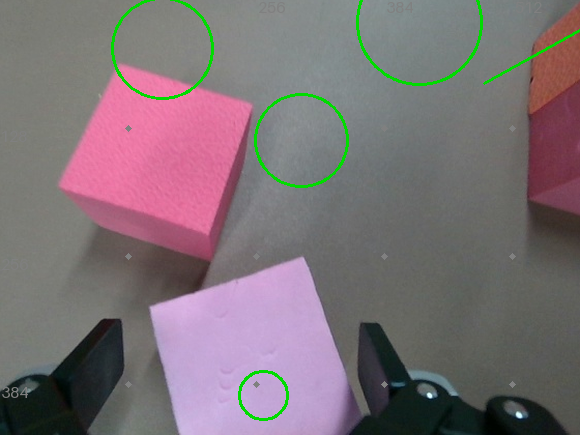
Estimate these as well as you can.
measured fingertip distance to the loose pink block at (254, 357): 0.026 metres.
